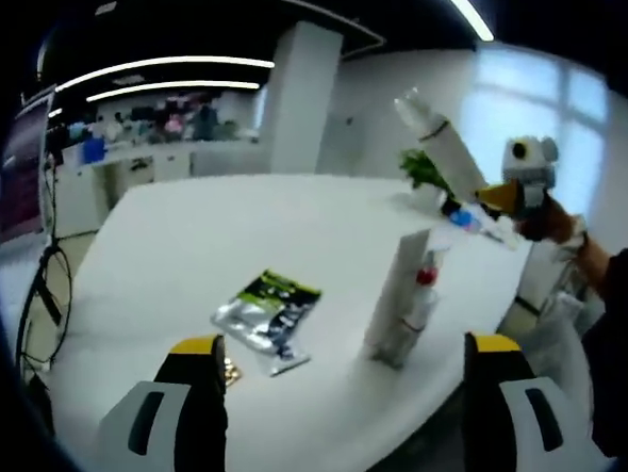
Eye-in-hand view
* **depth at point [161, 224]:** 52.6 cm
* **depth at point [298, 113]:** 250.9 cm
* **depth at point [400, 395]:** 21.6 cm
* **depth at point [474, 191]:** 15.8 cm
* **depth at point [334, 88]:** 316.0 cm
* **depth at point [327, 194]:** 95.0 cm
